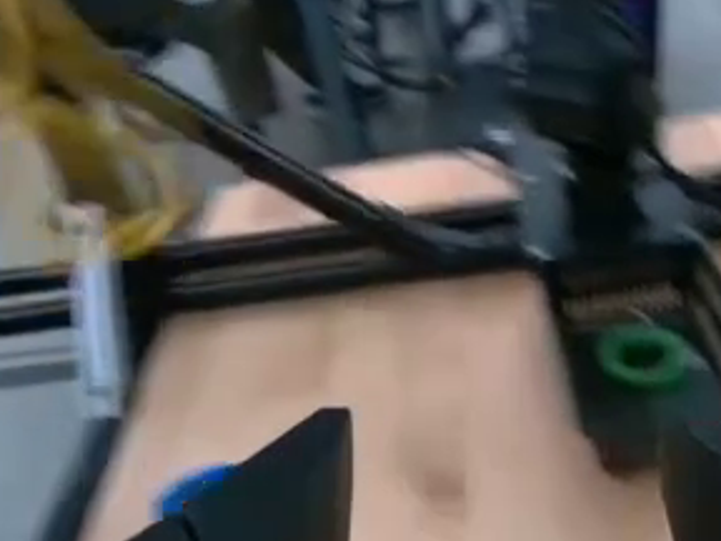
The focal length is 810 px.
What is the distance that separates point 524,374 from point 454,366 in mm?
49

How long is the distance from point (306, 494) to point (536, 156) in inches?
24.88

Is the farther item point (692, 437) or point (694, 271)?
point (694, 271)

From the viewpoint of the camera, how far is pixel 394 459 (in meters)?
0.49

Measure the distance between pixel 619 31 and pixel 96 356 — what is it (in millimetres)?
417

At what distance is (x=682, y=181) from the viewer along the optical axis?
0.60 metres

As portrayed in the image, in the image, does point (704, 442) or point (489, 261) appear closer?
point (704, 442)

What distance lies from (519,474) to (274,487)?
16.02 inches

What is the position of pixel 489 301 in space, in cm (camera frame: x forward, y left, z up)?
(59.1, -9.6, -2.3)

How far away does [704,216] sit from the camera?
0.59 metres

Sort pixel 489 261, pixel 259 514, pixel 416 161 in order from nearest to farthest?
1. pixel 259 514
2. pixel 489 261
3. pixel 416 161

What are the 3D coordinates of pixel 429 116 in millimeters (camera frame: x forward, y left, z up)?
(2551, -222, 478)

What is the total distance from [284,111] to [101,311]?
6.596 feet

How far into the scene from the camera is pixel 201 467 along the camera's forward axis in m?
0.53

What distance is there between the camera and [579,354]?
0.52 m

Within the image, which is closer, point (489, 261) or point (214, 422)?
point (214, 422)

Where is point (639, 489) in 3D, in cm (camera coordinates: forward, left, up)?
(43.4, -15.5, -12.2)

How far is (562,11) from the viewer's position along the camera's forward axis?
51.2cm

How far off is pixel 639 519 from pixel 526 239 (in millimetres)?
237

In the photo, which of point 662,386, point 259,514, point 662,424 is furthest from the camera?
point 662,386

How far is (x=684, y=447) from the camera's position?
9.4 centimetres

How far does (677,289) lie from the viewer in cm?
53.2

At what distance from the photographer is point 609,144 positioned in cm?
53.0
